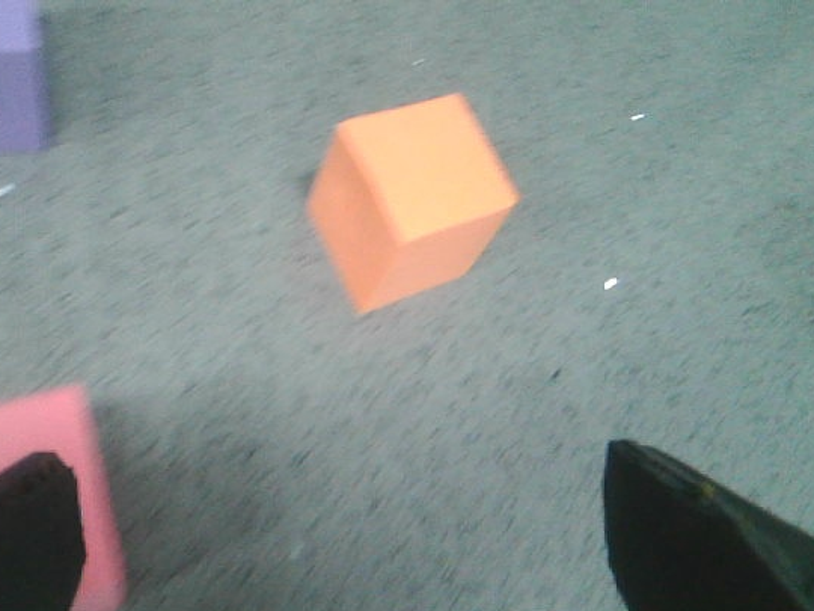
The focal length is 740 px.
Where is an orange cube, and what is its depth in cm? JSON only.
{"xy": [415, 192], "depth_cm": 29.5}
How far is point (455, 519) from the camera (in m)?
0.30
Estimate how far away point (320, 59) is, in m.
0.40
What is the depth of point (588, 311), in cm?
36.6
